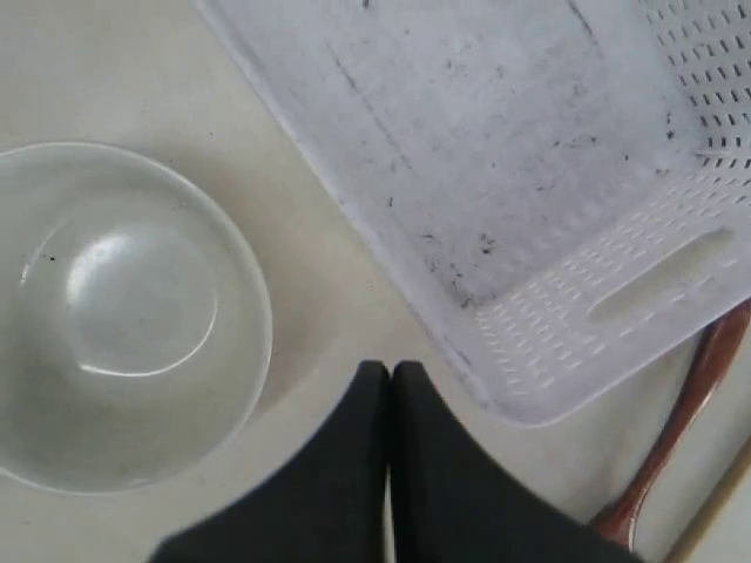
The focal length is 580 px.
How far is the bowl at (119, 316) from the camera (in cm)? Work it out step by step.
True span ≈ 13.3 cm
Opposite edges: (136, 155), (136, 487)
Apparent span = 487 - 155 = 332 px
Distance = focal length · true span / apparent span = 580 · 13.3 / 332 = 23.2 cm
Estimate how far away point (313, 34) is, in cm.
23.9
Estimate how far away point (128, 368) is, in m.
0.260
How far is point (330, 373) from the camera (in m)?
0.264
